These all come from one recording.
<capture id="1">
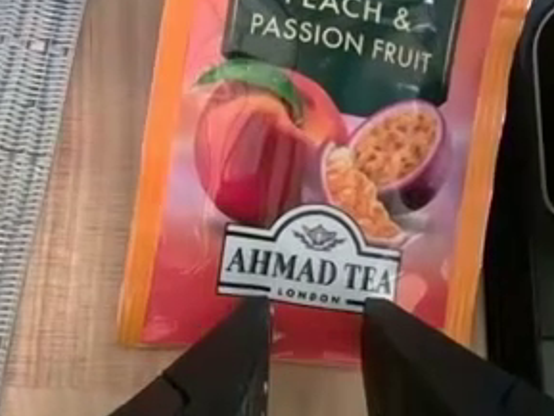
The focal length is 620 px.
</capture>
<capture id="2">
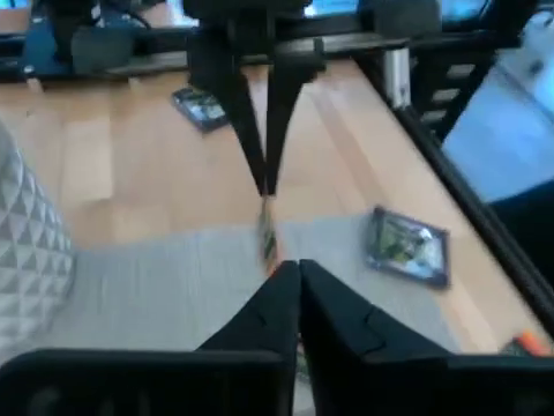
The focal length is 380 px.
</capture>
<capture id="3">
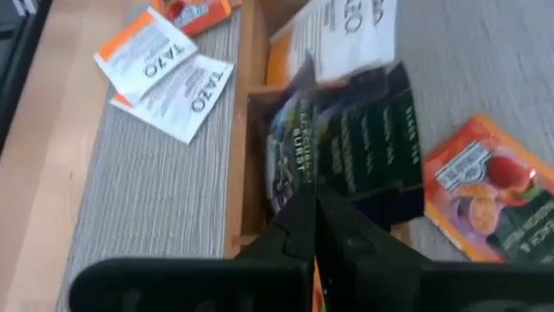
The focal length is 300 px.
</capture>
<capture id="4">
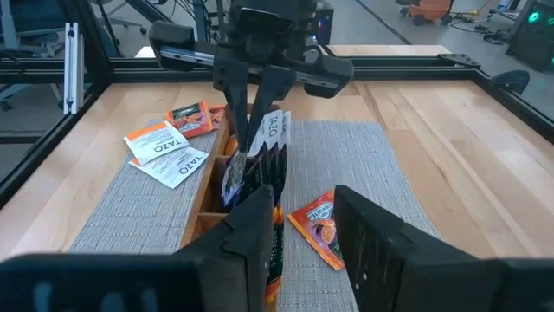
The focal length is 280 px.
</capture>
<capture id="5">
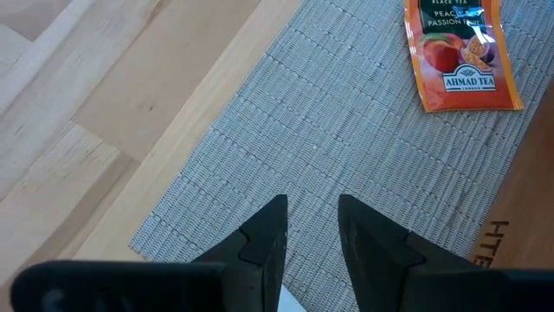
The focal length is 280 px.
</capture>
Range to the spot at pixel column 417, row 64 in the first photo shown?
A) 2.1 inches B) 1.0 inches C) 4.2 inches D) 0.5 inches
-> C
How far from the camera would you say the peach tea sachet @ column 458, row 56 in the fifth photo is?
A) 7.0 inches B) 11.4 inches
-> A
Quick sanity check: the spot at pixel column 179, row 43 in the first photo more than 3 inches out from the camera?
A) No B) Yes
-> B
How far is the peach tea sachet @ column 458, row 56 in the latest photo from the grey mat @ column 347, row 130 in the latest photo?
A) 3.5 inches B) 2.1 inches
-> A
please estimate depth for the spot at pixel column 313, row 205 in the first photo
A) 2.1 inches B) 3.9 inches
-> B
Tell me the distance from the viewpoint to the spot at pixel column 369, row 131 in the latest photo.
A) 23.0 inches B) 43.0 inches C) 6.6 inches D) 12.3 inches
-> C
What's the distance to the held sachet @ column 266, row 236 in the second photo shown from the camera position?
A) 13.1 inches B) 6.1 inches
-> A
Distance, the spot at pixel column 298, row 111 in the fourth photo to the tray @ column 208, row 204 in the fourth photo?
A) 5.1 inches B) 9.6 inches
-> B
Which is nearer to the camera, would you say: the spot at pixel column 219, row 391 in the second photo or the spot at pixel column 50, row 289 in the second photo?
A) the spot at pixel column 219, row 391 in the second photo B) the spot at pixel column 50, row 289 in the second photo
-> A
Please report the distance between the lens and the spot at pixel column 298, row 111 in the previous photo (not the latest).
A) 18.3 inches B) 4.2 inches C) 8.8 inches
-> A
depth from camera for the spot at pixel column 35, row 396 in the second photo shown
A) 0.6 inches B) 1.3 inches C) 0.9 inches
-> B
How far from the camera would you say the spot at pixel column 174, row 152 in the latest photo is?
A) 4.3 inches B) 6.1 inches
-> B
